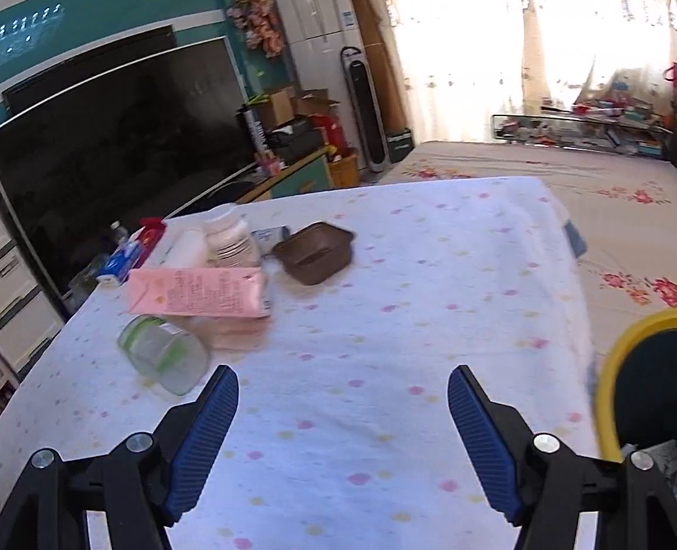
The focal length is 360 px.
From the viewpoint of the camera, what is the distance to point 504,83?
215.4 centimetres

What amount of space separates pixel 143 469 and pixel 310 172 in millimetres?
2160

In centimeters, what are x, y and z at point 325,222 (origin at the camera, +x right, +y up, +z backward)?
(-1.5, 6.1, -41.5)

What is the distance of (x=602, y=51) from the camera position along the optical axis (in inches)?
61.81

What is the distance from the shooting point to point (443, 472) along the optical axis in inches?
6.56

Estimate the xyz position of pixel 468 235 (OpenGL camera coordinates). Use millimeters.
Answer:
(126, 39, -331)

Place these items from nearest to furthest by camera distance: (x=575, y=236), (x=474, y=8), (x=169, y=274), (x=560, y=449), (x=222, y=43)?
(x=560, y=449) < (x=169, y=274) < (x=575, y=236) < (x=222, y=43) < (x=474, y=8)

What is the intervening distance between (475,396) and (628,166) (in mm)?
2207

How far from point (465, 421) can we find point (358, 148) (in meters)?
2.574

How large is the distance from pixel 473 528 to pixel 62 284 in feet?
5.597

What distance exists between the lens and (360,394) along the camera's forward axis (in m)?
0.226

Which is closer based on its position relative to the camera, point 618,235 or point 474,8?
point 618,235

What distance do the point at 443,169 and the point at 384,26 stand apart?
4.704 feet

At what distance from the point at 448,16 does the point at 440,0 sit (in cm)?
14.1

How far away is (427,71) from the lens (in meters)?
2.384

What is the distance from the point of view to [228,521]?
0.167m

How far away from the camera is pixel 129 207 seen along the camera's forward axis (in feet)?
5.012

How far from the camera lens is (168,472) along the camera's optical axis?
2.49 inches

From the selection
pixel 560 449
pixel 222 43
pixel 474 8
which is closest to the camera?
pixel 560 449

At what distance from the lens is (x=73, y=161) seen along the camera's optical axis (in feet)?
4.012

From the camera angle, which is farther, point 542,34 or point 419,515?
point 542,34

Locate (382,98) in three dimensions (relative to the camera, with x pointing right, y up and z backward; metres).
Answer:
(0.328, 1.332, -2.454)

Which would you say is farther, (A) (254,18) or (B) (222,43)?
(A) (254,18)
